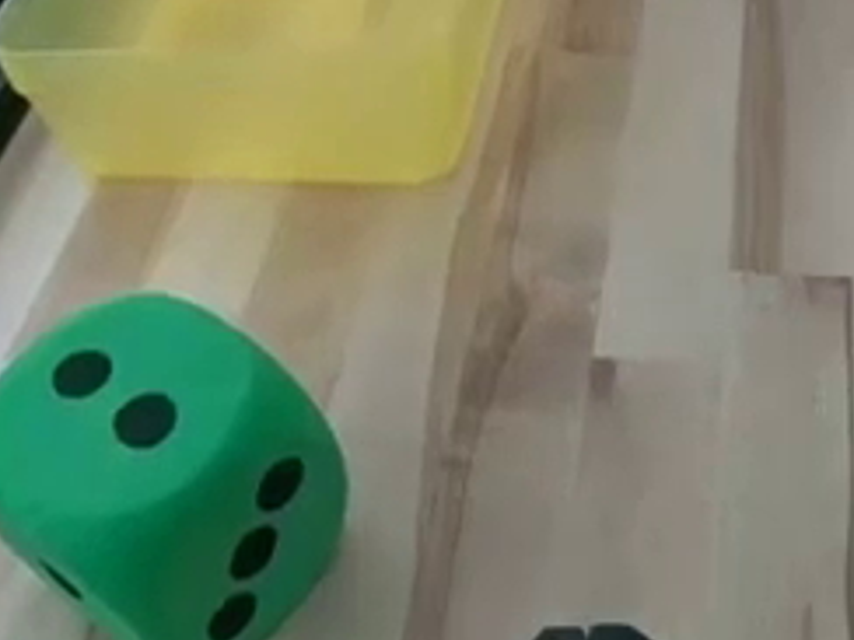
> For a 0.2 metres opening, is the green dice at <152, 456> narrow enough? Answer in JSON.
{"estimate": true}
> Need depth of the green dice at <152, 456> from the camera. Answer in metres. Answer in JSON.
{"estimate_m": 0.287}
